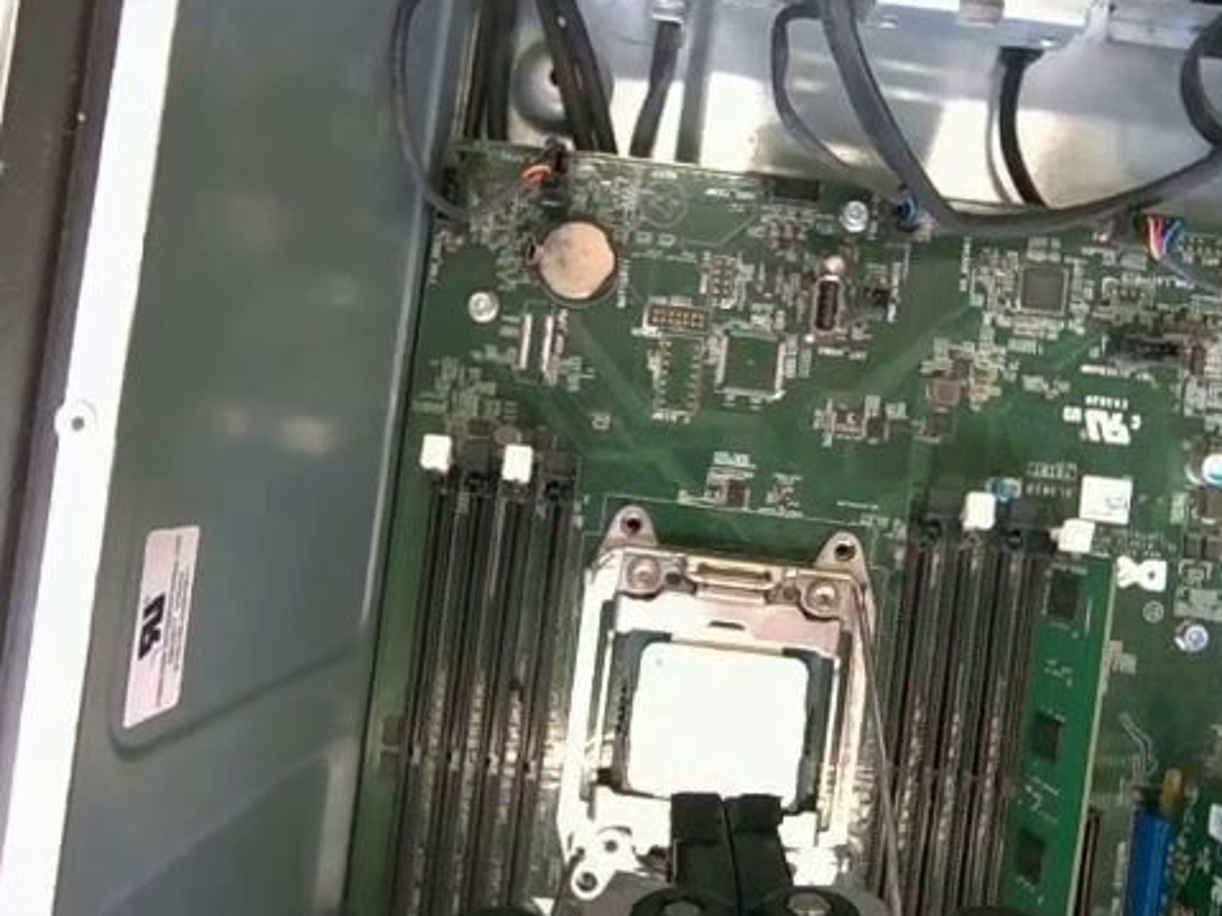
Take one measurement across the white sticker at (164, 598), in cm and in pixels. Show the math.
True size ≈ 3.0 cm
Edges: (149, 721), (173, 528)
Apparent size = √((173 − 149)² + (721 − 528)²) = 194 px
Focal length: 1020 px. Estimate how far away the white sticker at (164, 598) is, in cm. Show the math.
Depth = focal length × true size ÷ apparent size = 1020 × 3.0 ÷ 194 = 15.8 cm
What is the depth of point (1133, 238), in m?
0.27
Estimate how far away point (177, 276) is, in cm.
14.8
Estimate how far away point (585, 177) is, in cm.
26.9
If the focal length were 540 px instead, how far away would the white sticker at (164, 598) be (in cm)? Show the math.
Depth = focal length × true size ÷ apparent size = 540 × 3.0 ÷ 194 = 8.4 cm
